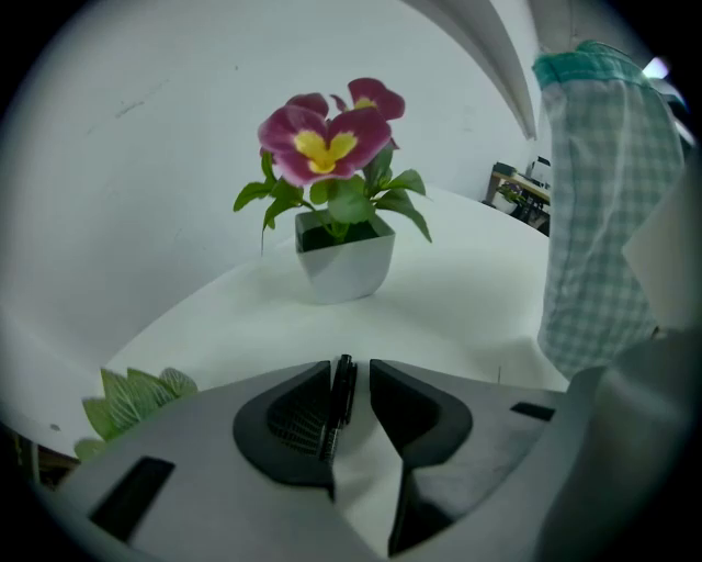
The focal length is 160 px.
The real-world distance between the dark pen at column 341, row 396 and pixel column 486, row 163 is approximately one hundred forty-five centimetres.
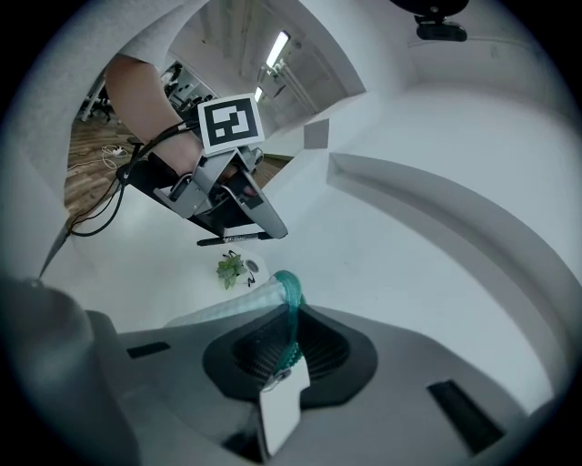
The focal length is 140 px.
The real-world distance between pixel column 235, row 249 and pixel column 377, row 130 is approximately one hundred three centimetres.
